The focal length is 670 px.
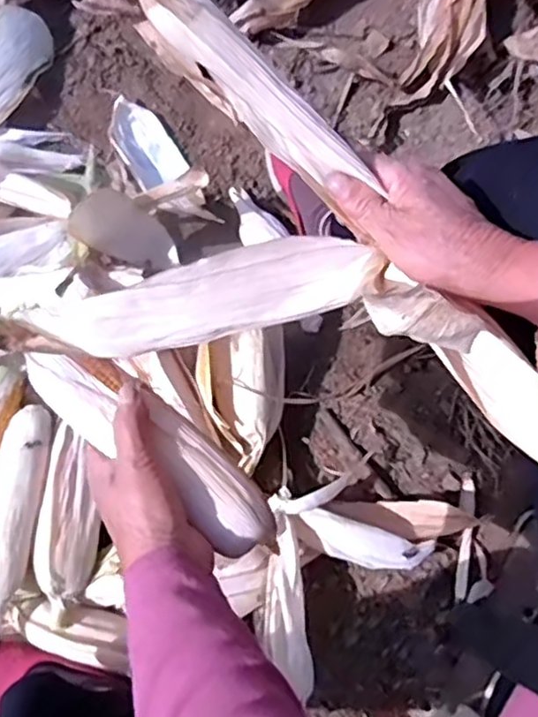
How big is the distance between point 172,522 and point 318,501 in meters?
0.33

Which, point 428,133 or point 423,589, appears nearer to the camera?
point 423,589

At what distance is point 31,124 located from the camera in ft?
2.99

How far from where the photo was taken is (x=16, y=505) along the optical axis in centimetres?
70.3

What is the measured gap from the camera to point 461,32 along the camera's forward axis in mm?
840

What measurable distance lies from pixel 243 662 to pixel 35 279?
1.920ft

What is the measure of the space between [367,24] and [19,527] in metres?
0.80

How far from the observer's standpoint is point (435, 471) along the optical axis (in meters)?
0.80

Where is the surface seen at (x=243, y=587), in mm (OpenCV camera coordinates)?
(-29, 249, 740)

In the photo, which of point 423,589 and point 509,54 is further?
point 509,54

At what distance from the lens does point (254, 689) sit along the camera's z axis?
0.35m

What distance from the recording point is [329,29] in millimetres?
904

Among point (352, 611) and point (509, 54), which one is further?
point (509, 54)

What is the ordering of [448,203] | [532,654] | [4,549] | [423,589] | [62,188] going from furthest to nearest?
[62,188] → [423,589] → [4,549] → [448,203] → [532,654]

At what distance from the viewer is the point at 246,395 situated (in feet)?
2.39

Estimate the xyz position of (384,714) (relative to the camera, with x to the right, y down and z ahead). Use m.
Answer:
(0.123, 0.381, 0.743)

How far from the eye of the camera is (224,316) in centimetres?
40.9

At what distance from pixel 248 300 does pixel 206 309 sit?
27mm

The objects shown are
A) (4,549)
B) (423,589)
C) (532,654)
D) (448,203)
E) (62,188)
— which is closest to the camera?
(532,654)

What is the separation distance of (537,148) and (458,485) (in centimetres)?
44.7

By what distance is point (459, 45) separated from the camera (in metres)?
0.84

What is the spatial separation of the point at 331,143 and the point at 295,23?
63.3 cm

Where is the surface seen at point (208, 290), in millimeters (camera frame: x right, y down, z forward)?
(-37, -41, 398)
